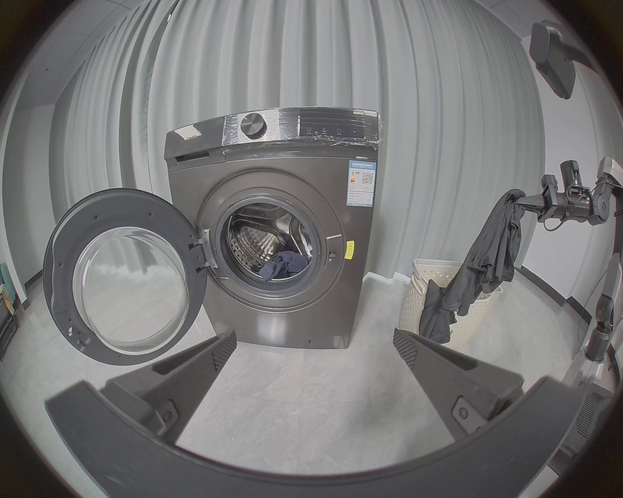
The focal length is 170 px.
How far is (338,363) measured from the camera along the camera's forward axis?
1.975 ft

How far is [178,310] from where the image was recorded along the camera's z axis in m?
0.379

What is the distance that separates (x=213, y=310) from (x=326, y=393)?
526mm

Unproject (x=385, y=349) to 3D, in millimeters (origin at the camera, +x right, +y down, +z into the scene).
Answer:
(334, 456, 647)

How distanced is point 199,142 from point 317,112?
12.16 inches

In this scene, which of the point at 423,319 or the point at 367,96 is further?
the point at 367,96

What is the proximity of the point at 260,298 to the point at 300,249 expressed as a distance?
12.08 inches

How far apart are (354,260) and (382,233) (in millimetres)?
705

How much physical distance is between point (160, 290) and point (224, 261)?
20.8 centimetres

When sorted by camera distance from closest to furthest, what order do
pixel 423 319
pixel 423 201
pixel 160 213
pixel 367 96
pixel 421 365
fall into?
pixel 421 365
pixel 160 213
pixel 423 319
pixel 367 96
pixel 423 201

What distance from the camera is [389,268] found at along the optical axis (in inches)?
43.75

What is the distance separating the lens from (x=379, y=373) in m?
0.548

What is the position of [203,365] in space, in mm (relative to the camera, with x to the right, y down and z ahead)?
(-52, 58, 63)

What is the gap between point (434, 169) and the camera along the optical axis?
82.1cm

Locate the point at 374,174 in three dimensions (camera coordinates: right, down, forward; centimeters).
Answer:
(15.4, -17.9, 37.6)

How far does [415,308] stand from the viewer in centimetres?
60.2

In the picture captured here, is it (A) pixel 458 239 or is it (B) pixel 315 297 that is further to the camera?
(A) pixel 458 239

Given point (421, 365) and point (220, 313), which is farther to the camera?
point (220, 313)

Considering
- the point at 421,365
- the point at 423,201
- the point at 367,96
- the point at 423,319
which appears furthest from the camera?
the point at 423,201

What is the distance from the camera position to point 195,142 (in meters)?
0.346

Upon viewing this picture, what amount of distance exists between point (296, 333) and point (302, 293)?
0.201 meters

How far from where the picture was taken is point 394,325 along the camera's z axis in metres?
0.775

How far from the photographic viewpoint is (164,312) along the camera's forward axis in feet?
1.167
